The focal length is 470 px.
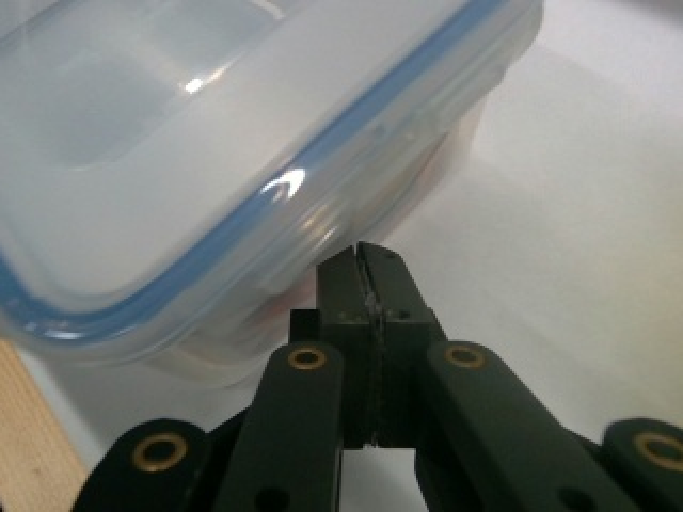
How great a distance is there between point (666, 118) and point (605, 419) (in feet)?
0.322

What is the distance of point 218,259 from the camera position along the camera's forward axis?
0.074 metres

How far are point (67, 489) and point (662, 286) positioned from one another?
0.167 meters

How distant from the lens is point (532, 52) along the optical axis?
167mm

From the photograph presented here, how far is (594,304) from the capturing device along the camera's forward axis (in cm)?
12.8

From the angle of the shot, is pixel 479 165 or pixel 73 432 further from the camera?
pixel 479 165

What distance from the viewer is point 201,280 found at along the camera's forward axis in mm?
72

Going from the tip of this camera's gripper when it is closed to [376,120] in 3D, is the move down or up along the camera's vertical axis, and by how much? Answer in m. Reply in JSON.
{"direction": "up", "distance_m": 0.030}

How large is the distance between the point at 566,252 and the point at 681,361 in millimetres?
38

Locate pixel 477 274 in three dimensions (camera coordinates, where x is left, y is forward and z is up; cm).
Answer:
(-3.8, 13.4, -0.5)

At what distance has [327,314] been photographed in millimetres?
80

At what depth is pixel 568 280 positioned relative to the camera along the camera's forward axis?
0.430 feet

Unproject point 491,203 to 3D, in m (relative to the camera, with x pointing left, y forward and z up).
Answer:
(-0.045, 0.143, 0.016)

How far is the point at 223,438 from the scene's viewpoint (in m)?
0.060

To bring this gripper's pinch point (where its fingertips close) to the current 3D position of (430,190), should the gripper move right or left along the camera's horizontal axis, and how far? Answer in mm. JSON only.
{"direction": "right", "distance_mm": 25}

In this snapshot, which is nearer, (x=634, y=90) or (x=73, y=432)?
(x=73, y=432)

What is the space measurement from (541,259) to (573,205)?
21 mm

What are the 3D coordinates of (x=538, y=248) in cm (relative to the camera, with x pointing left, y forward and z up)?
(-5.6, 13.6, 0.2)

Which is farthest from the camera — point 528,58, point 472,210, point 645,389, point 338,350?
point 528,58

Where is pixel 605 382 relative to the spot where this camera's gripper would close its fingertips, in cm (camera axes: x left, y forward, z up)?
(-6.3, 0.6, -2.5)

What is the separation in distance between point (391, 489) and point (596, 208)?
98 mm

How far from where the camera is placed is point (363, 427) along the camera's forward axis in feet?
0.260

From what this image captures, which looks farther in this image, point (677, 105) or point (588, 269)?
point (677, 105)

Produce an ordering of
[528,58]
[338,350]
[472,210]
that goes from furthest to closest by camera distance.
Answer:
1. [528,58]
2. [472,210]
3. [338,350]

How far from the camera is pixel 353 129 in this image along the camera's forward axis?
0.080 metres

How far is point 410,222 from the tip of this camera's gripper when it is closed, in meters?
0.039
